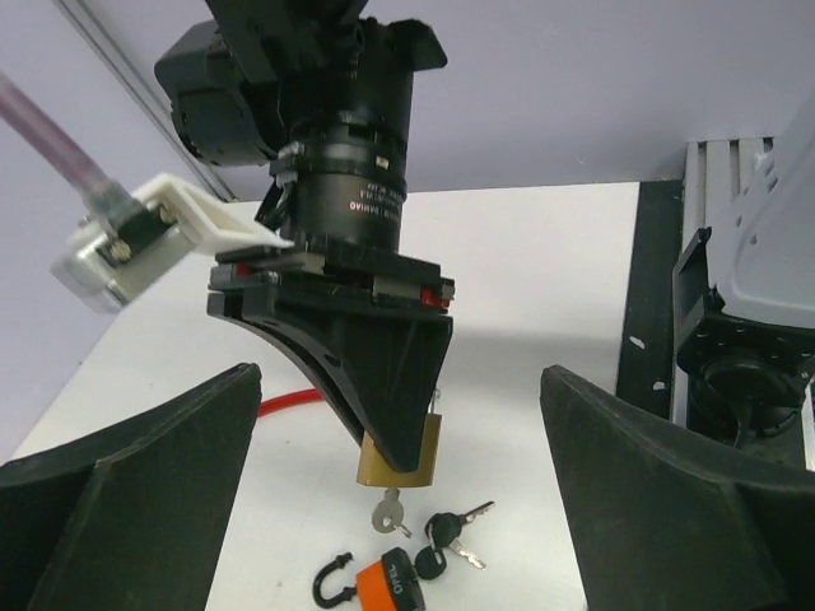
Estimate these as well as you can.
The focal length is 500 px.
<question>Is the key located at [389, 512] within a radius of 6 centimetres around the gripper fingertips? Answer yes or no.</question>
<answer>No.</answer>
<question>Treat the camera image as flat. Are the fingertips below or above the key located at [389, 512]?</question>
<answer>Above.</answer>
